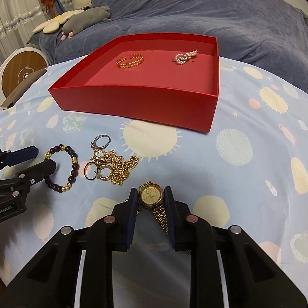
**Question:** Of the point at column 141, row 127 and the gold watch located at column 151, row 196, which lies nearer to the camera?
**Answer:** Looks like the gold watch located at column 151, row 196.

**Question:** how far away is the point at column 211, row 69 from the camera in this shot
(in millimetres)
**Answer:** It's 220 millimetres away.

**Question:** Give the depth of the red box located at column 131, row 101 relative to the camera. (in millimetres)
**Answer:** Close to 148 millimetres.

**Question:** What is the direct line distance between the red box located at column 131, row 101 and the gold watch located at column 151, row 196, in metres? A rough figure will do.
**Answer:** That's roughly 0.10 metres.

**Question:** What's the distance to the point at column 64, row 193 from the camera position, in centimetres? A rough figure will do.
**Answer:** Approximately 14 centimetres.

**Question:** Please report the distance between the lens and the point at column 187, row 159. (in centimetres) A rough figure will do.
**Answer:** Roughly 14 centimetres from the viewpoint.

